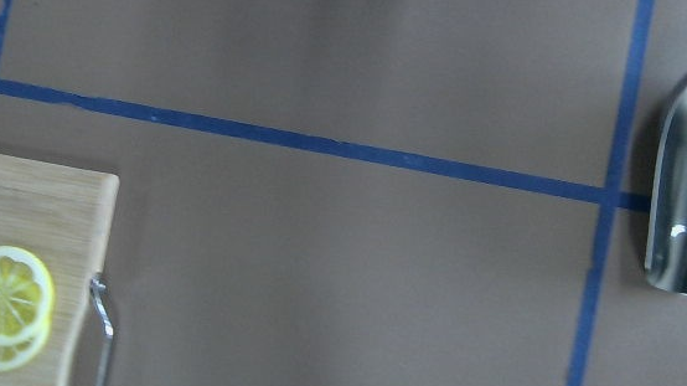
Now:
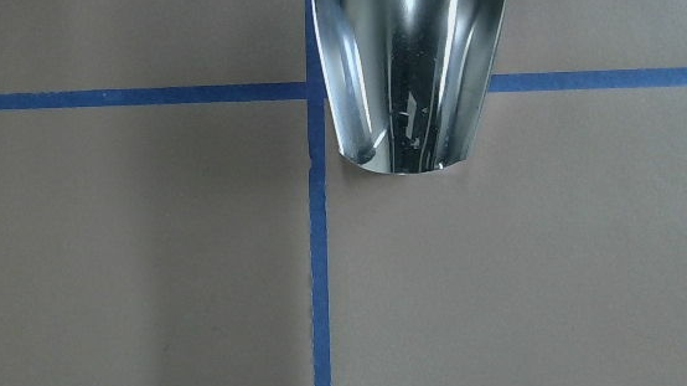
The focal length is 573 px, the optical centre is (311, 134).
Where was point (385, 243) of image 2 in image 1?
[644, 352]
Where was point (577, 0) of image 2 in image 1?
out of view
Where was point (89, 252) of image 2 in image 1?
[358, 302]
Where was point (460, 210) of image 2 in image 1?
out of view
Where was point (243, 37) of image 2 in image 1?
[549, 134]
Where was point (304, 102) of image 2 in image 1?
[597, 206]
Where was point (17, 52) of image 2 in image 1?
[327, 99]
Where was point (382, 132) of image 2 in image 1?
[678, 251]
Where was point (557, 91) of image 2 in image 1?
out of view
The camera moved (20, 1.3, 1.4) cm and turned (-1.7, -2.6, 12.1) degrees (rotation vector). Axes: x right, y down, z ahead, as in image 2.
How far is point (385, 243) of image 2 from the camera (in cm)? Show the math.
Match in image 1: (644, 352)
Lens distortion: small
Corrected for the turn = (644, 352) rotated by (1.7, 2.6, -12.1) degrees = (714, 260)
Disparity in x = 714 − 385 = 329 px
Pixels from centre = 714 − 311 = 403 px
Depth = (focal length × move right − pixels from centre × move ahead) ÷ disparity = (573 × 20 − 403 × 1.4) ÷ 329 = (11460 − 564.2) ÷ 329 = 10895.8 ÷ 329 = 33.1 cm
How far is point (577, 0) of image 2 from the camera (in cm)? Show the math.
Match in image 1: out of view, so can't triangulate
Depth ≈ 31.8 cm
